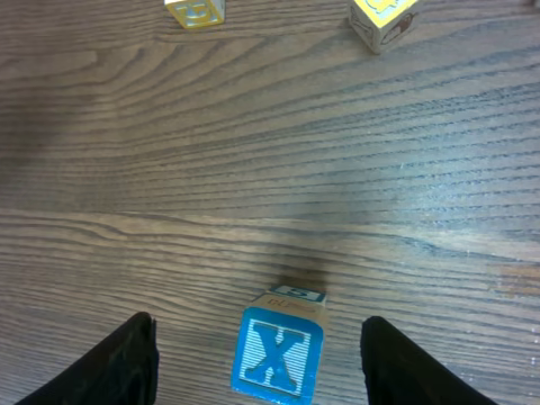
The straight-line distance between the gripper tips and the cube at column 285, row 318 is 0.034m.
